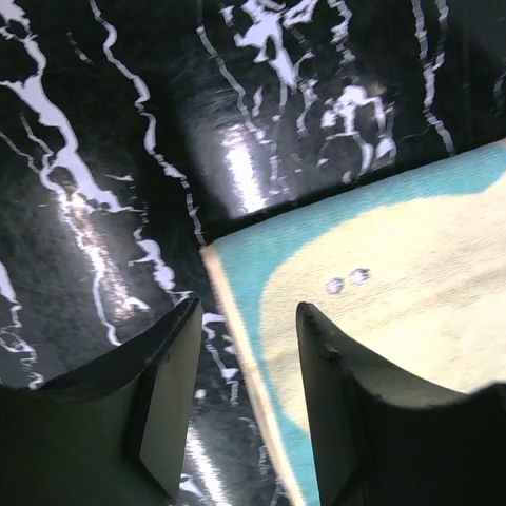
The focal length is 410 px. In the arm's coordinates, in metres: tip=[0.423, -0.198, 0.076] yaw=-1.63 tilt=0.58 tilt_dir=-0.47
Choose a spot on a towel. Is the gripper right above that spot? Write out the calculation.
Towel: pixel (449, 264)
Where the gripper would land: (220, 258)
Error right in the picture ≈ 0.131 m
Error up in the picture ≈ -0.012 m
Picture right, in the arm's axes = (cos(yaw), sin(yaw)) = (cos(-1.63), sin(-1.63)) = (-0.059, -0.998)
Picture up, in the arm's axes = (-sin(yaw), cos(yaw)) = (0.998, -0.059)
Move = error right * picture right + error up * picture up = 0.131 * (-0.059, -0.998) + (-0.012) * (0.998, -0.059) = (-0.020, -0.130) m
New position = tip + move = (0.423, -0.198) + (-0.020, -0.130) = (0.403, -0.328) m
Distance to move = sqrt((-0.020)^2 + (-0.130)^2) = 0.132 m
Lined up (within 0.02 m)? 0.132 >= 0.02, so no
